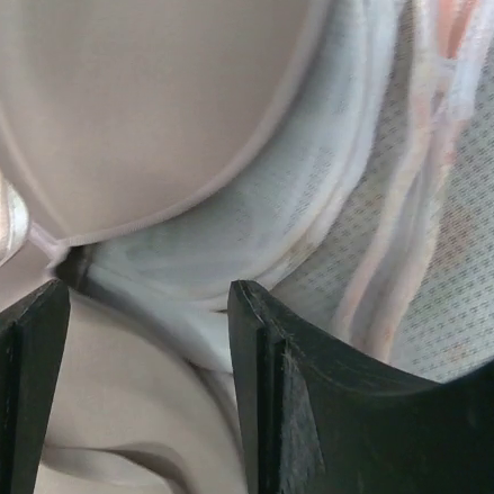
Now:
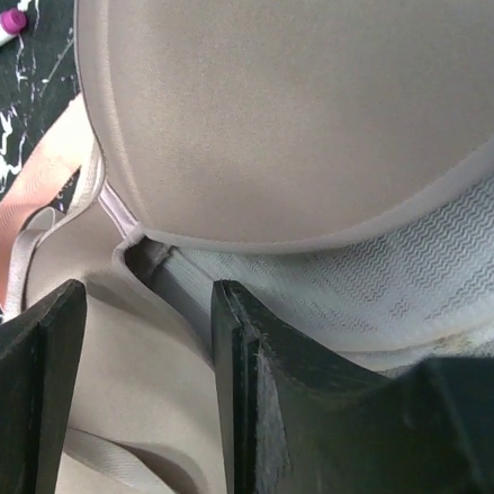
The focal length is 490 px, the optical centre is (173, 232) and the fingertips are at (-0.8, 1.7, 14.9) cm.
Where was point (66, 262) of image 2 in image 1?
[8, 295]
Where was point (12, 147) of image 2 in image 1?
out of view
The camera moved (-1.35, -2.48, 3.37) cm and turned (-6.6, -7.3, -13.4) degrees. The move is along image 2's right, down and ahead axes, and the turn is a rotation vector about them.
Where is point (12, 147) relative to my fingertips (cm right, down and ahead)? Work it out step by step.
Match in image 1: out of view, so can't triangulate
Depth ≈ 25.2 cm
Right of the camera = (x - centre x) · depth / focal length = (12 - 173) · 25.2 / 490 = -8.3 cm
Down from the camera = (y - centre y) · depth / focal length = (147 - 232) · 25.2 / 490 = -4.4 cm
From the fingertips = (right, down, depth) - fingertips = (-8.3, -4.4, 25.2) - (-0.8, 1.7, 14.9) = (-7.5, -6.1, 10.3) cm
Between the fingers? no
